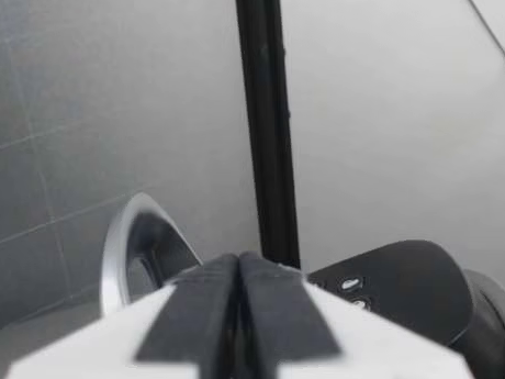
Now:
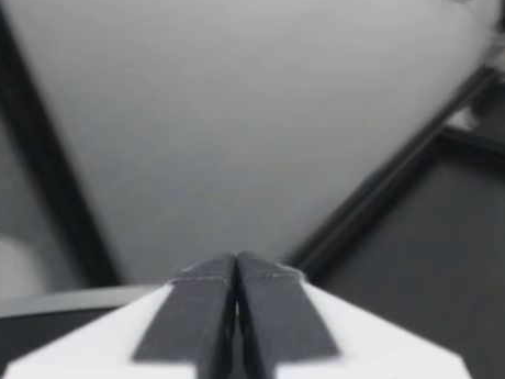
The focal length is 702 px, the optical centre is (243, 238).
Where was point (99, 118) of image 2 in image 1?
[319, 243]
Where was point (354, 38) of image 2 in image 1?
[501, 214]
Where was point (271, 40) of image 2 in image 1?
[442, 205]
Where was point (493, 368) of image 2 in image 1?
out of view
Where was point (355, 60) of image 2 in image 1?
[499, 232]
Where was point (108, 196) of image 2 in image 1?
hidden
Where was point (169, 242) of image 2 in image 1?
hidden
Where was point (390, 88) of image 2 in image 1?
out of view
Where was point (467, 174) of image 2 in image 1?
out of view
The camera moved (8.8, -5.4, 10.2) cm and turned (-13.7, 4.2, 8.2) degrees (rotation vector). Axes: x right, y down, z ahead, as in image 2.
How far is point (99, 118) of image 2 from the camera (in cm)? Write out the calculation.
Match in image 1: (319, 243)
Lens distortion: small
Corrected for the turn = (319, 243) rotated by (13.7, -4.2, -8.2) degrees = (256, 66)
Parallax in x = 256 - 99 = 157 px
Pixels from centre = 256 - 243 = 13 px
Depth = (focal length * move right - pixels from centre * move ahead) / parallax = (702 * 8.8 - 13 * 10.2) / 157 = (6177.6 - 132.6) / 157 = 6045 / 157 = 38.5 cm
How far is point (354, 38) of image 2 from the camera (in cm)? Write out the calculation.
Match in image 1: (501, 214)
Lens distortion: small
Corrected for the turn = (501, 214) rotated by (13.7, -4.2, -8.2) degrees = (435, 10)
Parallax in x = 435 - 354 = 81 px
Pixels from centre = 435 - 243 = 192 px
Depth = (focal length * move right - pixels from centre * move ahead) / parallax = (702 * 8.8 - 192 * 10.2) / 81 = (6177.6 - 1958.4) / 81 = 4219.2 / 81 = 52.1 cm
